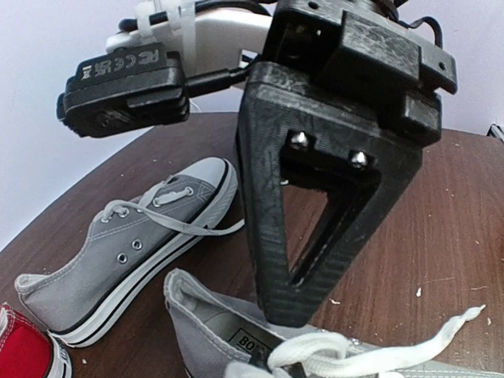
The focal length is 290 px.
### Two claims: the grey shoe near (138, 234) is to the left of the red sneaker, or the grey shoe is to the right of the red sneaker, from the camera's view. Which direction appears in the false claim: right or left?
left

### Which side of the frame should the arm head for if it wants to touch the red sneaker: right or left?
left

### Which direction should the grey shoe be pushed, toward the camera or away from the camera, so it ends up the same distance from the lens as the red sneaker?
toward the camera

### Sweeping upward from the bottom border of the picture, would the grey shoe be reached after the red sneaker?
yes

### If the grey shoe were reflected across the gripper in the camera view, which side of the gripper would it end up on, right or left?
right

